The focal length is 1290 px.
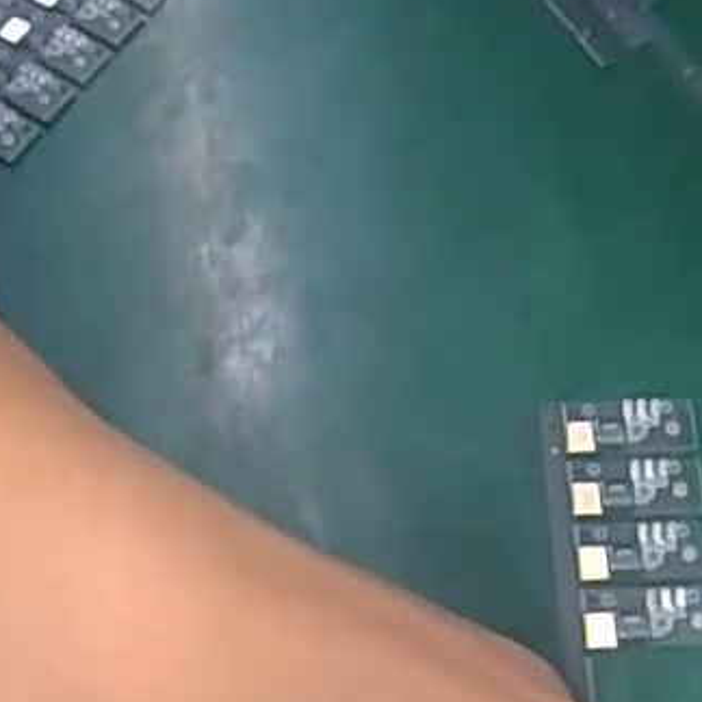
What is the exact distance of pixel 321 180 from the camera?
28.2cm

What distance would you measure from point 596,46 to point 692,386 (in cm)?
8.3

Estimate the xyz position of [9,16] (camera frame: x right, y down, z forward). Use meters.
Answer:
(-0.079, -0.078, 0.295)

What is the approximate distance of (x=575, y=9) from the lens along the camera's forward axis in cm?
29.2

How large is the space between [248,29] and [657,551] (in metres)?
0.147

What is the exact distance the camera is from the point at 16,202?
0.920 feet

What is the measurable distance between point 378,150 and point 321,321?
0.138 feet

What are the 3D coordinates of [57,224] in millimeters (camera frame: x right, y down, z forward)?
(-63, -28, 277)

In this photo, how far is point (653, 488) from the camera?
252 mm

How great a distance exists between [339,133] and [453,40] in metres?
0.035

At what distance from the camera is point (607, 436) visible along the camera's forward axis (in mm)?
255

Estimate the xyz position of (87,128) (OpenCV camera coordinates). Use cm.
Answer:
(-5.9, -5.0, 28.6)

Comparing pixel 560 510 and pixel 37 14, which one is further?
pixel 37 14

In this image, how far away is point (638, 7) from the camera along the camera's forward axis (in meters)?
0.294

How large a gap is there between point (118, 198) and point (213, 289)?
0.102 ft

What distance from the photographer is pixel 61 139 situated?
0.284 m

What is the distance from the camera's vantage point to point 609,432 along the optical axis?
0.838 feet

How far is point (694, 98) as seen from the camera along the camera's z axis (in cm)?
28.2
